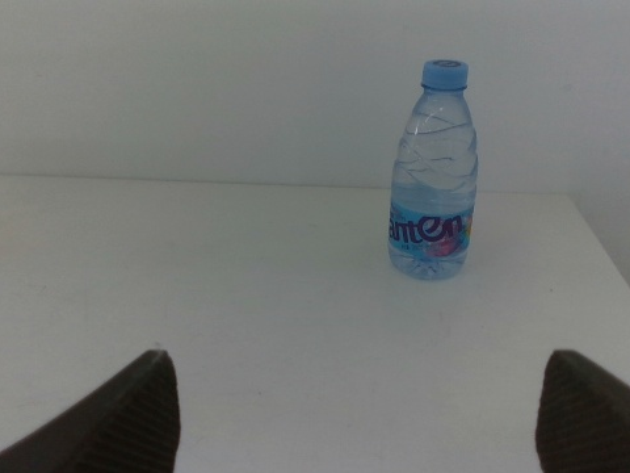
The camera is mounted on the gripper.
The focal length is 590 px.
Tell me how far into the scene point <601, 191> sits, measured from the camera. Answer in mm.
about 616 mm
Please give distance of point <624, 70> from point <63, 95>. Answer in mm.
about 560 mm
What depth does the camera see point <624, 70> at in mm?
about 557 mm
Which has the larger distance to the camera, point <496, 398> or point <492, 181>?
point <492, 181>
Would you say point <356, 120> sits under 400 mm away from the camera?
no
